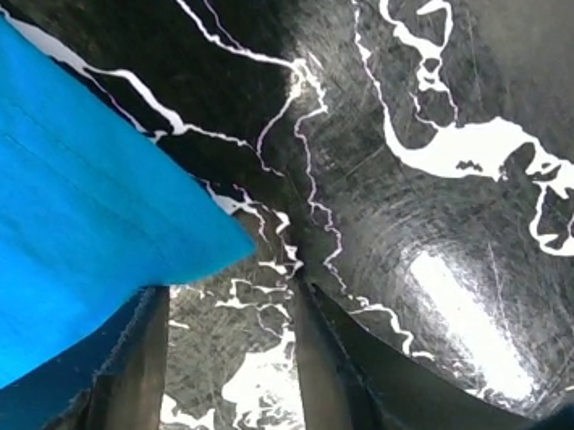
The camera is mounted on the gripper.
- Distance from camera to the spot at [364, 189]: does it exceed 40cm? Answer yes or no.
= No.
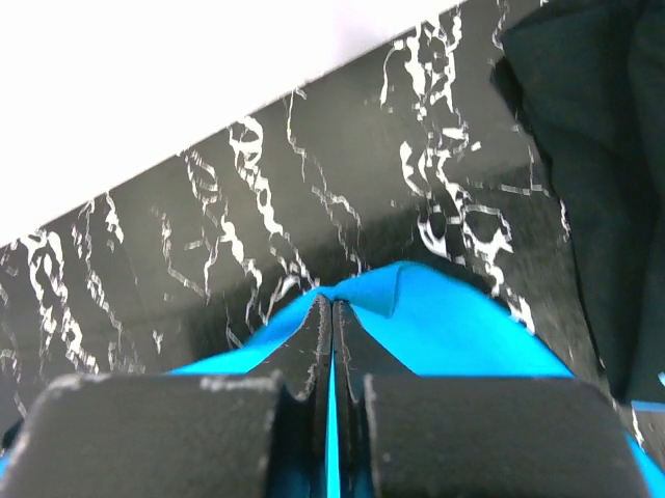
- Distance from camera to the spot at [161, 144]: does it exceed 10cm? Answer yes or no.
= Yes.
